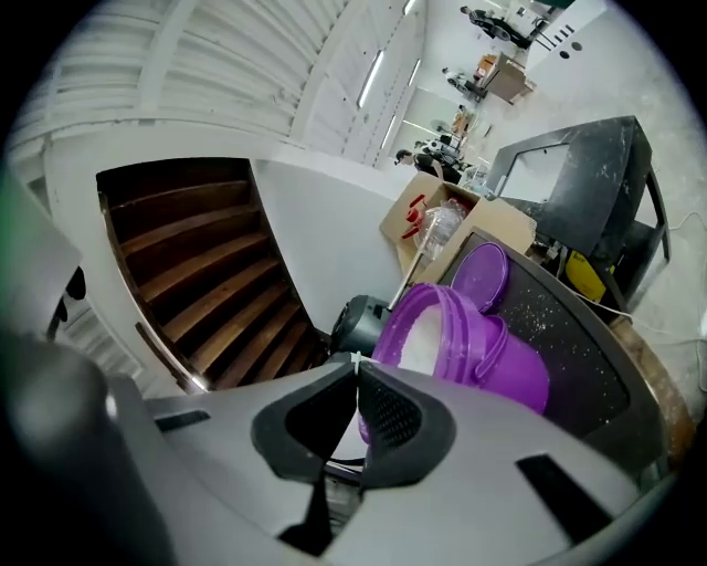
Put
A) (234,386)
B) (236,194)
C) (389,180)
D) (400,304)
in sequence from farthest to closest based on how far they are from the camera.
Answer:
1. (389,180)
2. (236,194)
3. (234,386)
4. (400,304)

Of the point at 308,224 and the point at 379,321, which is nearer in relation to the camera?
the point at 379,321

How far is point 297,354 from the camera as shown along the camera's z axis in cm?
185.5

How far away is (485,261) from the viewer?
29.0 cm

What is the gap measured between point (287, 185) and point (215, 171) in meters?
0.652

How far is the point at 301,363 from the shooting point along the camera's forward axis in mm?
1789

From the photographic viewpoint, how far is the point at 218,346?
0.959m

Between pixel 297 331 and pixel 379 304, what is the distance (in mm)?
1066

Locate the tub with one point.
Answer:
[486,355]

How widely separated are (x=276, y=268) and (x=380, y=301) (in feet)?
3.589

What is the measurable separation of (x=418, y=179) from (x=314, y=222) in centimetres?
94.5

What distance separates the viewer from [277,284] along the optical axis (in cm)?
168.5

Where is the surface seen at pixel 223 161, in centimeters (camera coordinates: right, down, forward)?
(-115.6, -103.2, 103.0)

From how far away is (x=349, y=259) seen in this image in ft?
5.132

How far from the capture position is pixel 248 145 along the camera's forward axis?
3.334 feet

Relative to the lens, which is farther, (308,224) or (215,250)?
(308,224)

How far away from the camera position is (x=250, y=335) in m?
1.318

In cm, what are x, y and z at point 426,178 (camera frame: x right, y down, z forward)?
(49.8, -74.5, 105.3)
